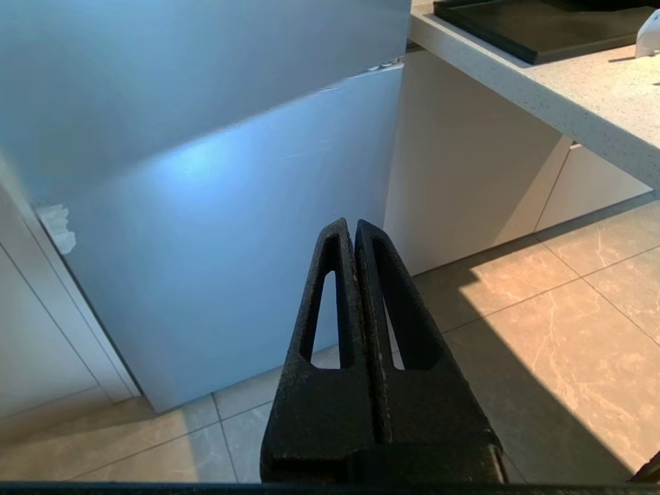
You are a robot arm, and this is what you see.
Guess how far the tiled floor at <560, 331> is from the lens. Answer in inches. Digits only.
51.2
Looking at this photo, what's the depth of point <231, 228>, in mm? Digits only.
816
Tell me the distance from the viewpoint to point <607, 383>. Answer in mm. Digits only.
1191
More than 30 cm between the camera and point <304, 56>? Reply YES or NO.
YES.
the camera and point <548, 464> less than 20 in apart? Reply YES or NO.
NO.
